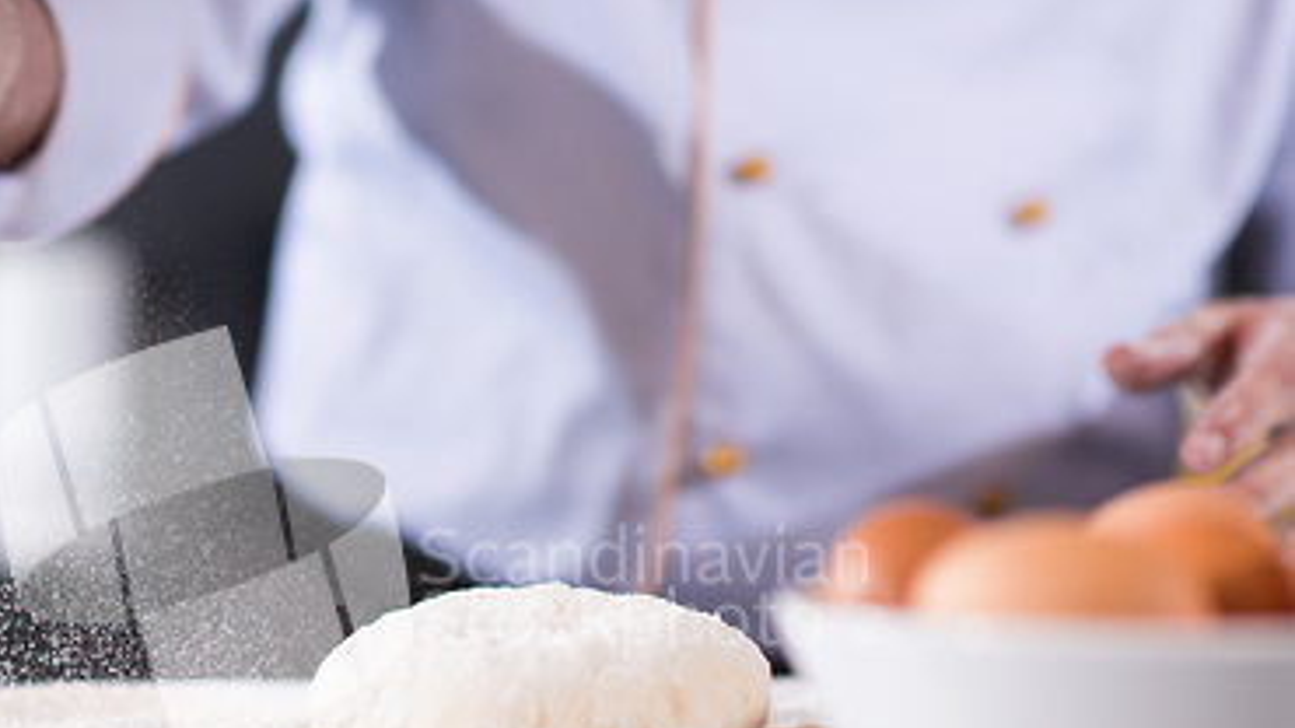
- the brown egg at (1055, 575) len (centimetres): 5.6
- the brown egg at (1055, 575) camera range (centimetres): 38.9
